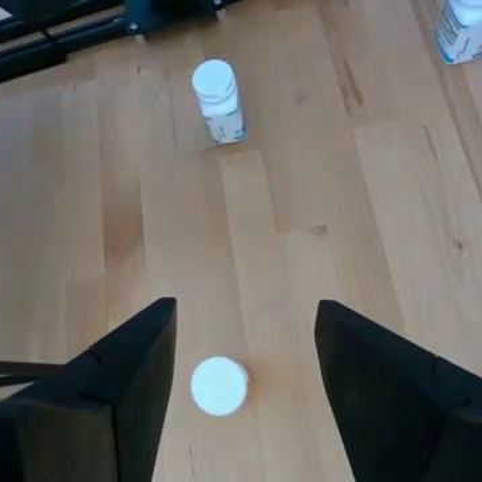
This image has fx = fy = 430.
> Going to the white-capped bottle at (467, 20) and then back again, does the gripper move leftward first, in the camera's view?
no
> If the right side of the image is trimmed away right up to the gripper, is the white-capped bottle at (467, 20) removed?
yes
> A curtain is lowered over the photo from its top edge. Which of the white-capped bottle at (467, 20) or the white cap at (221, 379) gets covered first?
the white-capped bottle
